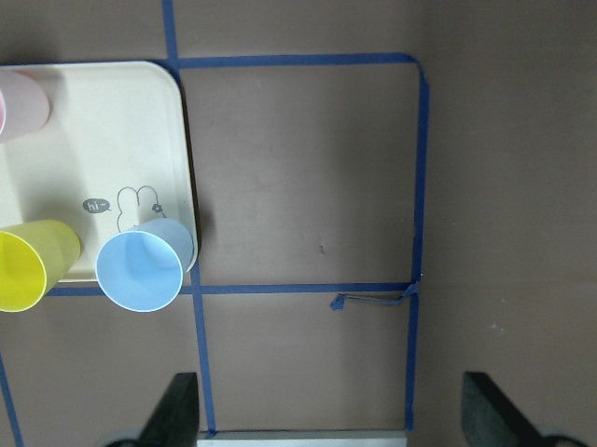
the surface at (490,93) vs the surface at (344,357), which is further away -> The surface at (344,357)
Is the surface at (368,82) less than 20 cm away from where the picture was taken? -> No
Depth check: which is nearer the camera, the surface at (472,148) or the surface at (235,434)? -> The surface at (472,148)
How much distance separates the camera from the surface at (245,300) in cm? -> Approx. 47.7 cm
